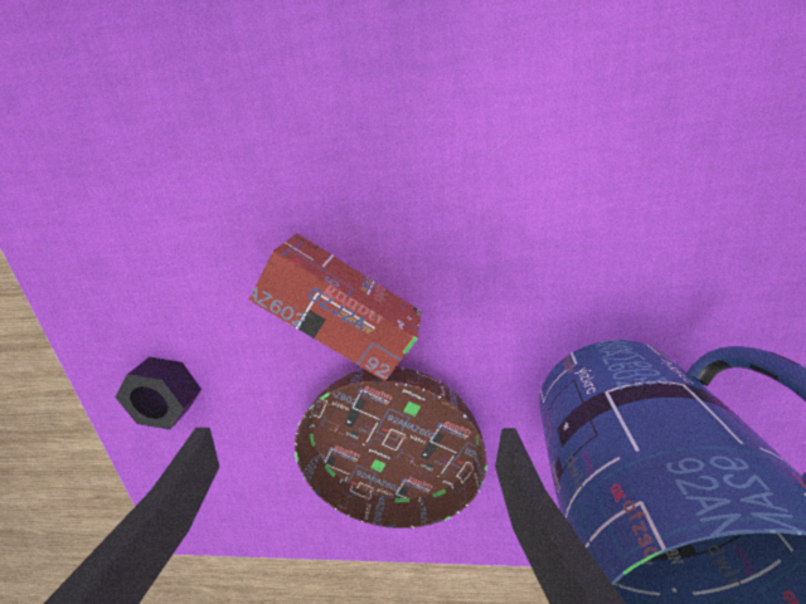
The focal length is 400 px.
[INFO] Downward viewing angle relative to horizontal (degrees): 65°
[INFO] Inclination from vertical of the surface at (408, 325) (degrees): 1°
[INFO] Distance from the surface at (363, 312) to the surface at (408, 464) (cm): 13.1cm
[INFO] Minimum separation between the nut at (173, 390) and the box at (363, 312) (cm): 9.2cm
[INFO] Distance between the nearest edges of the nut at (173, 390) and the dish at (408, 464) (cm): 7.1cm
